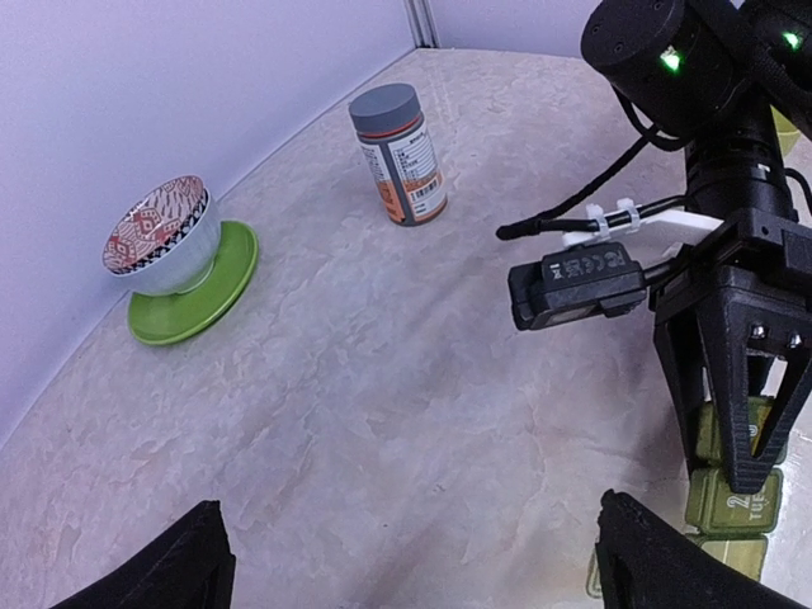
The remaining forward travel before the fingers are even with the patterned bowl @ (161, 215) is 33.9 cm.
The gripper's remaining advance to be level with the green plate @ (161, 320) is 26.7 cm.
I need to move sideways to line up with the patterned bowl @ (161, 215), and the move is 24.8 cm to the left.
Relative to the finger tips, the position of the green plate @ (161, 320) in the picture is higher.
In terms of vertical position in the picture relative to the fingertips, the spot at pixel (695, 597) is further down.
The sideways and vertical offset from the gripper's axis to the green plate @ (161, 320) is 22.7 cm to the left and 8.9 cm down.
